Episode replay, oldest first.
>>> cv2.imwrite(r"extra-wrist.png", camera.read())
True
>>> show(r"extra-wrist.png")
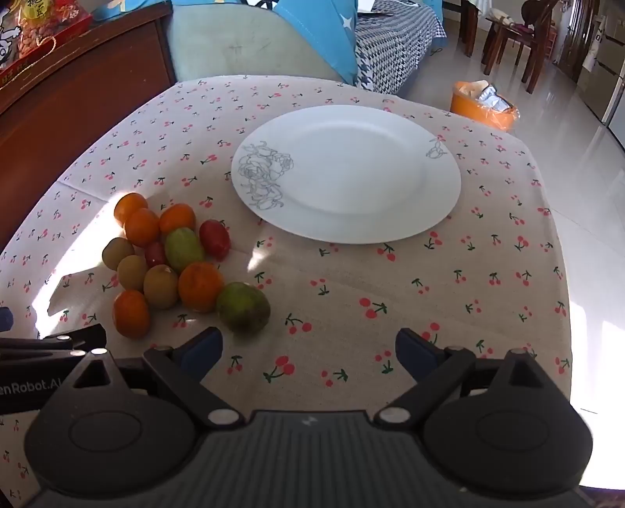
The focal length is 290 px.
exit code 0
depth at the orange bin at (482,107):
21 inches.
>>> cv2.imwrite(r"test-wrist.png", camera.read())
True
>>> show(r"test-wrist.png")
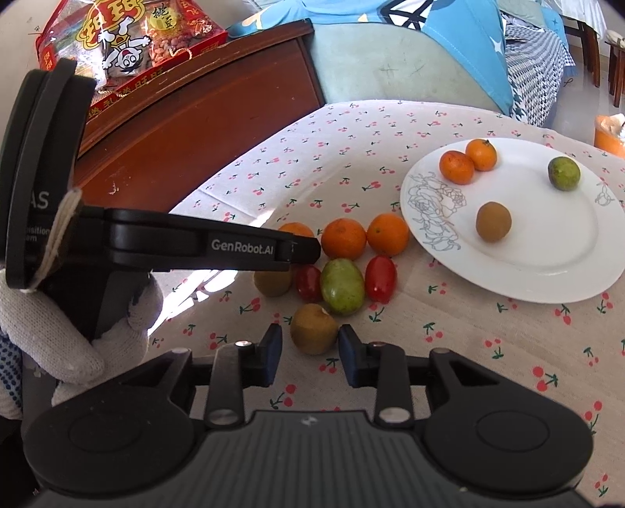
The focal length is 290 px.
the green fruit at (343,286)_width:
1 inch.
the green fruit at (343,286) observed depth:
7 inches.
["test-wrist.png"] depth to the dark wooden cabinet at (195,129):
14 inches.
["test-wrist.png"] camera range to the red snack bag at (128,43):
14 inches.
